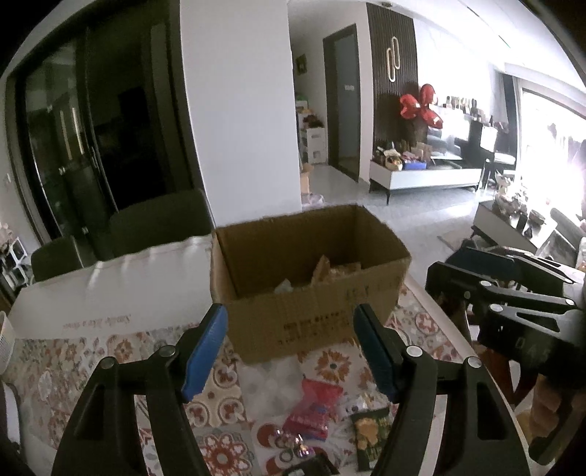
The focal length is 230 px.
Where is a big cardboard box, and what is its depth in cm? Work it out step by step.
Position in the image: (255, 255)
Edges: (298, 213), (325, 345)
Size in the image = √((325 − 298)² + (345 − 213)²) = 135 px
True size ≈ 19.9 cm
Distance from the camera = focal length × true size / size in the image = 230 × 19.9 / 135 = 33.9 cm
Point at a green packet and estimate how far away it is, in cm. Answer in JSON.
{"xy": [371, 425], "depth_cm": 20.2}
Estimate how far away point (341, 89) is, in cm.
248.3
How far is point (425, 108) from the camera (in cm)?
177.4
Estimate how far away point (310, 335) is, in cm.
27.6
